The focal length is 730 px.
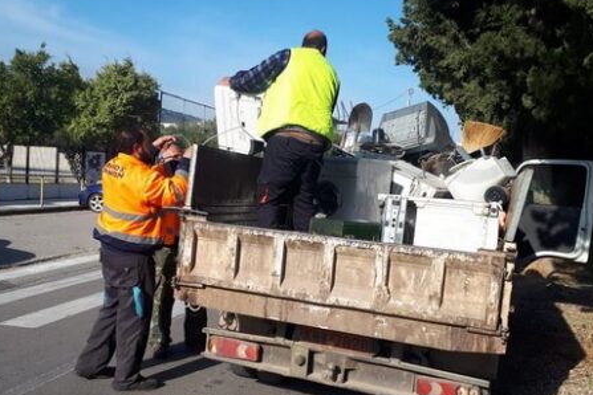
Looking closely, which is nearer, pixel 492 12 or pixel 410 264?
pixel 410 264

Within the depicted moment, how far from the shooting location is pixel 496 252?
4424mm

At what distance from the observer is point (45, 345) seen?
6557 mm

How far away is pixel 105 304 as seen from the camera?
5.54 meters

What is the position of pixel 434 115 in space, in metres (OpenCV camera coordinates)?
(1.71, -1.01, 9.29)

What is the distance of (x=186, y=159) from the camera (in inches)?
222

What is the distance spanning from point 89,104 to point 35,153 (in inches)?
191

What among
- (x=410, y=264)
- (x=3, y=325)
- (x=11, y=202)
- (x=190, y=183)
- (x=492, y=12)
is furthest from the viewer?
(x=11, y=202)

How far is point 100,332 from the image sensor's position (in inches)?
218

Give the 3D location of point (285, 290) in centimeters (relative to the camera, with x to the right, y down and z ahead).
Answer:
(-7, 62, 486)

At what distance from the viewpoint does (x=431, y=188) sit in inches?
275

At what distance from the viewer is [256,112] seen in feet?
25.2

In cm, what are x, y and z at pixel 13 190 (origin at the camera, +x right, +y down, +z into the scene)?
(-960, -25, 2429)

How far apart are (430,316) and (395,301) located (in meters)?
0.23

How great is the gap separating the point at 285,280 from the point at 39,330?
3.45 meters

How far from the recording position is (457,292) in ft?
14.7

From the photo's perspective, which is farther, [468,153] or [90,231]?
[90,231]

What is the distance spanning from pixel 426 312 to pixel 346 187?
2.86m

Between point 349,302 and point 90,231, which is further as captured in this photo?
point 90,231

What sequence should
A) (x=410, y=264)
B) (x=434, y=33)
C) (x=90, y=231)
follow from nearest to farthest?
(x=410, y=264) < (x=434, y=33) < (x=90, y=231)

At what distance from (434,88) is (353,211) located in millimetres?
8538

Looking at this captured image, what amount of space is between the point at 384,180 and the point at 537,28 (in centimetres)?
354

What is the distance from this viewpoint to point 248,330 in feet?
17.8
